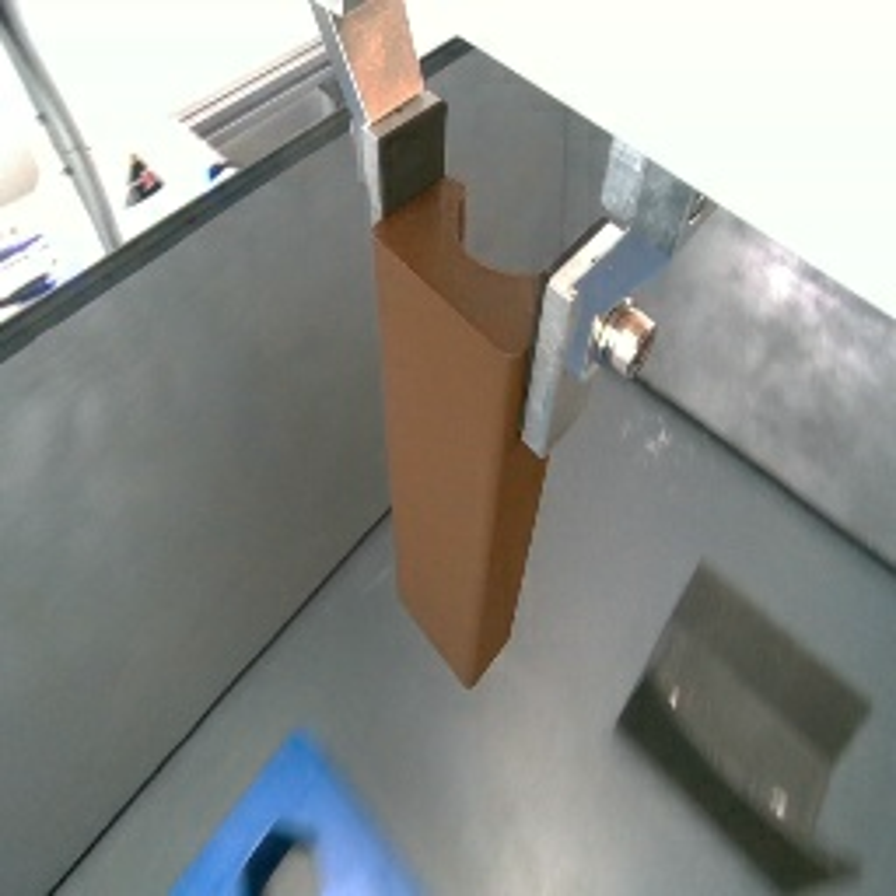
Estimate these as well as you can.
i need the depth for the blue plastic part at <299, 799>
30.8 centimeters.

